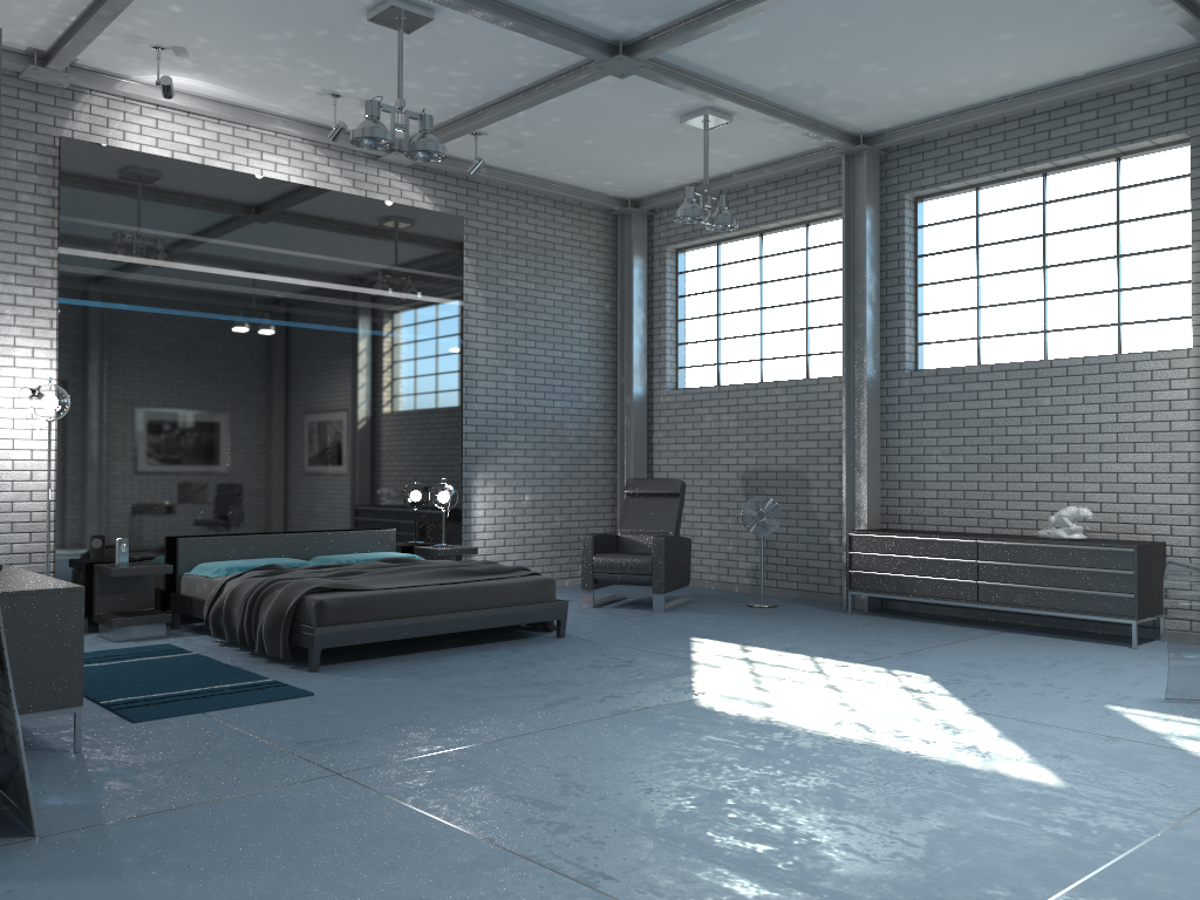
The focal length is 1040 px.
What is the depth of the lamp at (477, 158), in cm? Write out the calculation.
Edge pixels: (479, 130), (475, 173)
Actual span ~ 36.6 cm
Span in the image = sqrt((479 - 475)**2 + (173 - 130)**2) = 43 px
Distance from the camera = focal length * actual span / span in the image = 1040 * 36.6 / 43 = 885.2 cm
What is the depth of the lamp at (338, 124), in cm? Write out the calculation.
Edge pixels: (337, 92), (336, 142)
Actual span ~ 38.1 cm
Span in the image = sqrt((337 - 336)**2 + (142 - 92)**2) = 50 px
Distance from the camera = focal length * actual span / span in the image = 1040 * 38.1 / 50 = 792.5 cm
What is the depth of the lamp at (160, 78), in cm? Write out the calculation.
Edge pixels: (158, 45), (166, 99)
Actual span ~ 37.3 cm
Span in the image = sqrt((166 - 158)**2 + (99 - 45)**2) = 55 px
Distance from the camera = focal length * actual span / span in the image = 1040 * 37.3 / 55 = 705.3 cm
